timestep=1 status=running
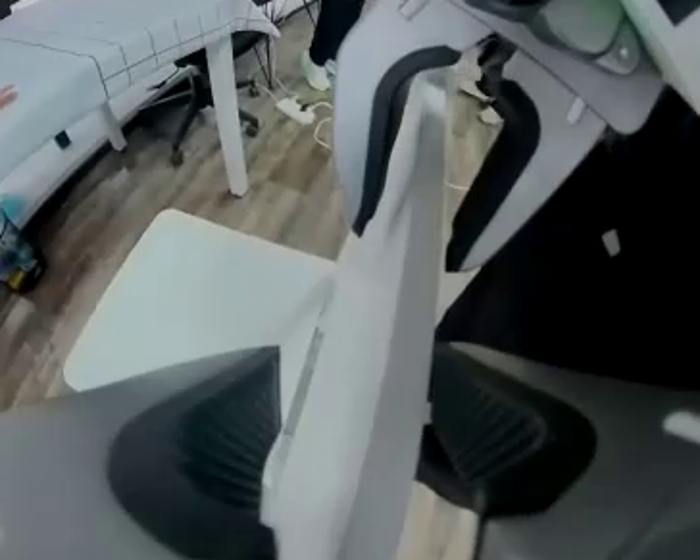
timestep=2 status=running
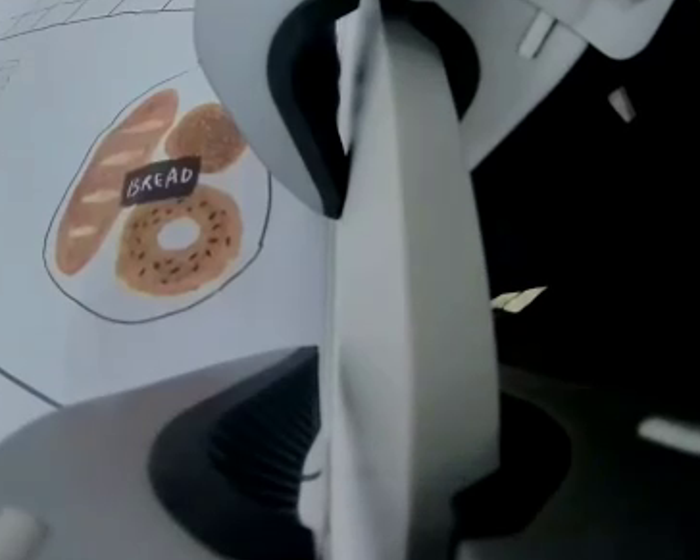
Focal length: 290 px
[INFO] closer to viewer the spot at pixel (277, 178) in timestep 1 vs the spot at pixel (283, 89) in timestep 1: spot at pixel (277, 178) in timestep 1
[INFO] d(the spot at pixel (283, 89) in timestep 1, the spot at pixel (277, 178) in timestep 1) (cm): 70.0
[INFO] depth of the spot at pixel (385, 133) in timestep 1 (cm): 10.0
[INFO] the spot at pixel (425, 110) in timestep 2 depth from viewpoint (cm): 7.1
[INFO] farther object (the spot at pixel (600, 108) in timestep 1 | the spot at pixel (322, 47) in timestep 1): spot at pixel (322, 47) in timestep 1
